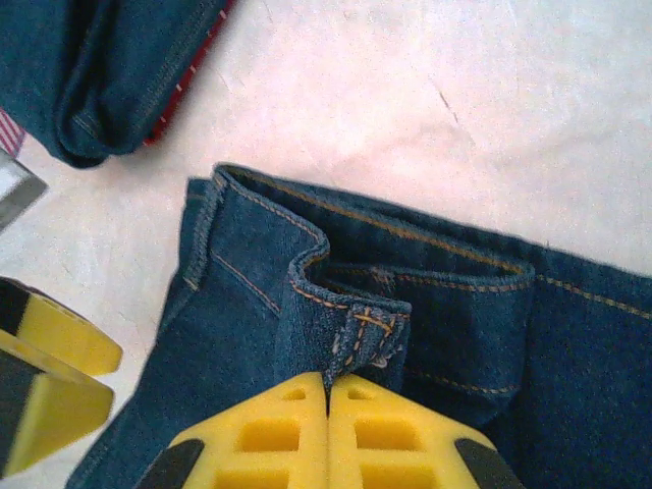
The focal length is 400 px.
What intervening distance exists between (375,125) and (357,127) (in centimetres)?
1.1

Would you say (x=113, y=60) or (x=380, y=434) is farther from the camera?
(x=113, y=60)

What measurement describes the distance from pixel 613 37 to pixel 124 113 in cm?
29.2

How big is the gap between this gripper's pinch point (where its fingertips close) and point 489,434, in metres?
0.090

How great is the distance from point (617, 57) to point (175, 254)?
0.265m

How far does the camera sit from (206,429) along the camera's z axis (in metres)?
0.066

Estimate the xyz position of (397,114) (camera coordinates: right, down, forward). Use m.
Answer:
(0.039, -0.066, 0.201)

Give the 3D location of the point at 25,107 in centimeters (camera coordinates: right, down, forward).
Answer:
(-24.3, -11.4, 32.7)

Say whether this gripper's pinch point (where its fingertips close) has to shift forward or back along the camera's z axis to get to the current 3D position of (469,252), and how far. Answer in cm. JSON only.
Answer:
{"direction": "forward", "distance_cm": 6.3}

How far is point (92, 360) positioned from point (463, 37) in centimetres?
27.1

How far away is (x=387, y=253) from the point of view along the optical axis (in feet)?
0.551

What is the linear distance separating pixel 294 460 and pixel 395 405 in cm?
2.4

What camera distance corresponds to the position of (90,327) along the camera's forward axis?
0.242 m

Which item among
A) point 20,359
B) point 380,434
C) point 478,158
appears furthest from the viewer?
point 478,158

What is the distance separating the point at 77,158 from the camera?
0.305 meters

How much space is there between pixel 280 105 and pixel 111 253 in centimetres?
19.6

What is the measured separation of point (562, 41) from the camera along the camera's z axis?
163 millimetres

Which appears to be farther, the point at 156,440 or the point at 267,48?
the point at 267,48

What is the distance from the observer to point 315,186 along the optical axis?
0.216 meters

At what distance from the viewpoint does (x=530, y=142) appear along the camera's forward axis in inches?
6.42

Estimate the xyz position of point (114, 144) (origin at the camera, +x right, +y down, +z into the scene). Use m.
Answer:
(-0.155, -0.076, 0.297)

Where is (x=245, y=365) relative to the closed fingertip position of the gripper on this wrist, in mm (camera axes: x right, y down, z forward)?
(-39, 23, 103)

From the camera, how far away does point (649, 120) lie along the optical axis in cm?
14.2

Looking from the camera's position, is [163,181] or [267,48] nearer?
[267,48]

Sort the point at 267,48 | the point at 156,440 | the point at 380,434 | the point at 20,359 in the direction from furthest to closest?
the point at 267,48
the point at 156,440
the point at 20,359
the point at 380,434

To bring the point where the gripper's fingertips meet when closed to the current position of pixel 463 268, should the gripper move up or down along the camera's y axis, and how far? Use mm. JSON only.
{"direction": "up", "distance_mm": 26}

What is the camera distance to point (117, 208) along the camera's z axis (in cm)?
34.0
